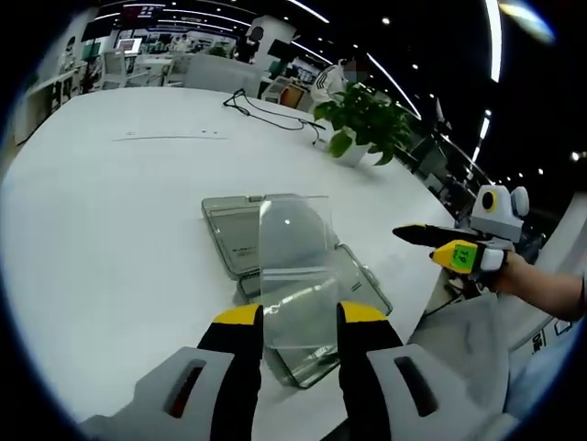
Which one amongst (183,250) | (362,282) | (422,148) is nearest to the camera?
(183,250)

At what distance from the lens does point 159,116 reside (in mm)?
377

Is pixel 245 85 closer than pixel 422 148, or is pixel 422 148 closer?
pixel 245 85

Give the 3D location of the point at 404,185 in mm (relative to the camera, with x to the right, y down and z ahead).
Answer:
(615, -197, 982)

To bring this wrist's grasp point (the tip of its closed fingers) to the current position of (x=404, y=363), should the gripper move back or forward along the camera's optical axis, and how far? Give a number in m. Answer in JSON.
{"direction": "back", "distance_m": 0.067}

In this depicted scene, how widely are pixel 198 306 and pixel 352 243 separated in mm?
277

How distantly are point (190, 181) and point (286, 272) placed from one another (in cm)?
24.5

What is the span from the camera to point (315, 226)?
0.13m

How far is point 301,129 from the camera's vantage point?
776 mm

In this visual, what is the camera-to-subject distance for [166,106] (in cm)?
44.2

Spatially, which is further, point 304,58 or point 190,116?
point 304,58

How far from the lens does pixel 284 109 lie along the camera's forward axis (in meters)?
0.97

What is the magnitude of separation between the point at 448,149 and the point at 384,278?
5.54 meters

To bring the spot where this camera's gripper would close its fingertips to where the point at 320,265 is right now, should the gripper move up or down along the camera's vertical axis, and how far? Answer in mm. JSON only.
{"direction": "up", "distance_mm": 29}

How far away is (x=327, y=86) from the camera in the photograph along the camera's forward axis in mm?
1188

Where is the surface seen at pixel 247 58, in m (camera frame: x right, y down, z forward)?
(-0.951, -3.001, 2.583)

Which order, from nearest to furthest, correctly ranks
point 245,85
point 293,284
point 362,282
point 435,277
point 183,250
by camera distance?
point 293,284
point 183,250
point 362,282
point 435,277
point 245,85

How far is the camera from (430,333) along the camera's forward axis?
236mm

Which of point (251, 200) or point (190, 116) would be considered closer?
point (251, 200)

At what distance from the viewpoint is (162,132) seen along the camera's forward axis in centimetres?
33.3

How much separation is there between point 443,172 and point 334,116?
16.919ft

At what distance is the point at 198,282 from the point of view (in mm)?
177

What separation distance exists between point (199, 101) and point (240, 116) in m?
0.20

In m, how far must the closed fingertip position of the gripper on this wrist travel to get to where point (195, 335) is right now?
0.11

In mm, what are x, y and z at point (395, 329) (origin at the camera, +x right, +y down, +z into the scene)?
(153, 173, 240)

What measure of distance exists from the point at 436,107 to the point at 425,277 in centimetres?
201.4

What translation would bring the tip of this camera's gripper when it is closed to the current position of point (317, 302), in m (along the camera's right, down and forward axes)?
(0.009, -0.006, -0.001)
